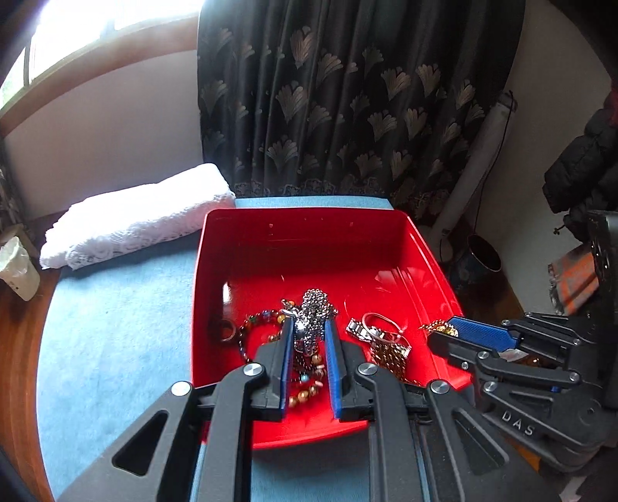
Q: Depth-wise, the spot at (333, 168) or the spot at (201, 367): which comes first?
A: the spot at (201, 367)
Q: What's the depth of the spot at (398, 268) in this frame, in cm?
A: 31.6 cm
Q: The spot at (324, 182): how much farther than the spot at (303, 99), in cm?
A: 31.7 cm
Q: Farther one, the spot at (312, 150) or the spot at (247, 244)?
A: the spot at (312, 150)
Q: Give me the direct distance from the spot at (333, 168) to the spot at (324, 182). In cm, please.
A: 7.8 cm
